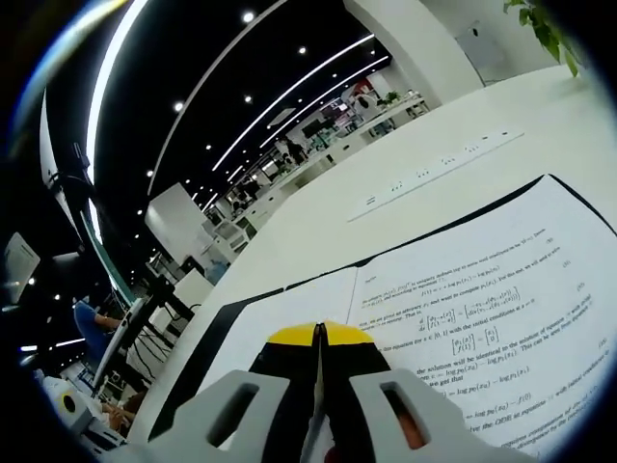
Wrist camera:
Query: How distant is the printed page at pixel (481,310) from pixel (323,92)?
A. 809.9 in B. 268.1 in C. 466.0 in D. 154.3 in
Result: B. 268.1 in
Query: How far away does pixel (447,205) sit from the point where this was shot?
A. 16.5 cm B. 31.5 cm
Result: A. 16.5 cm
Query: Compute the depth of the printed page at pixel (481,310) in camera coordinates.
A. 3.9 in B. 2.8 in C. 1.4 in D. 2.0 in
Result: B. 2.8 in
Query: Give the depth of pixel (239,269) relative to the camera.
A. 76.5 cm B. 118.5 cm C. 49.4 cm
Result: C. 49.4 cm
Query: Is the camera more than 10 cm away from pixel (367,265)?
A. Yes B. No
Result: A. Yes
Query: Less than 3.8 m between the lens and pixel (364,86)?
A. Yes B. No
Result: B. No
